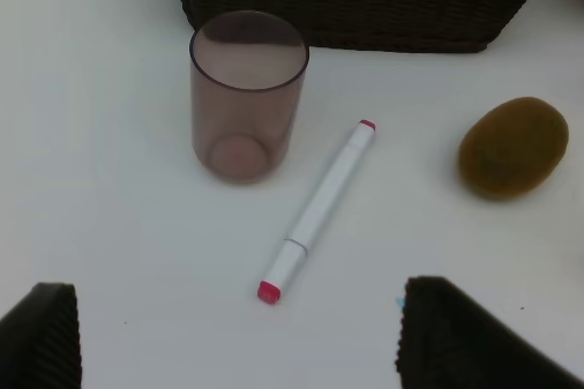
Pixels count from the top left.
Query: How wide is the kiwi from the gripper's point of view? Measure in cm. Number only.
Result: 7.6
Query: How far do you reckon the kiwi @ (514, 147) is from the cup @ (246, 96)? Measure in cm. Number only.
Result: 18.9
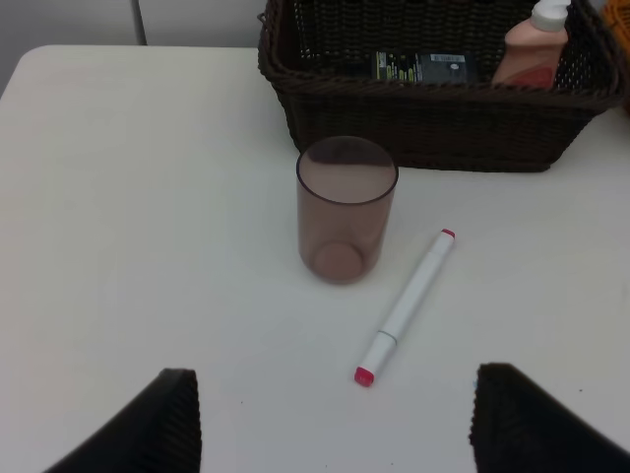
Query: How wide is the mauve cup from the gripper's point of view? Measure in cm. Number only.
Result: 6.4
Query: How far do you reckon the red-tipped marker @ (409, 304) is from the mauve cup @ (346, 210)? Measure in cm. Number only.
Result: 9.6
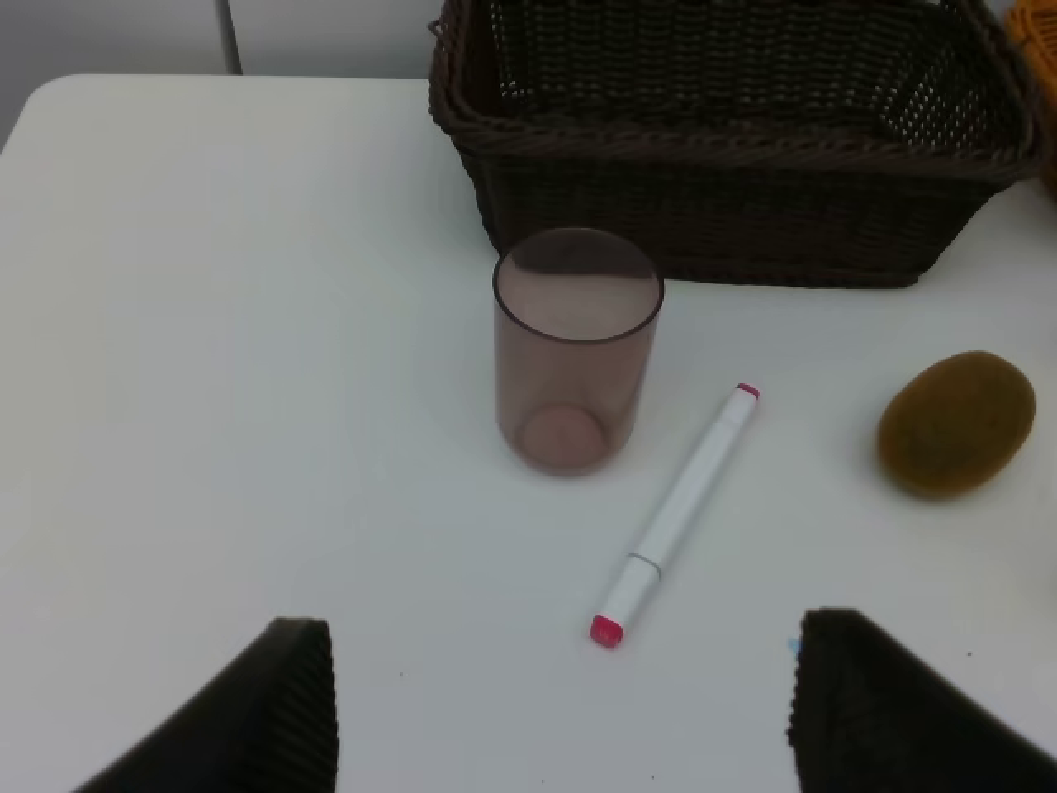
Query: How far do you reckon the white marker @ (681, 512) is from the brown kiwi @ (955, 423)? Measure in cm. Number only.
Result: 13.2
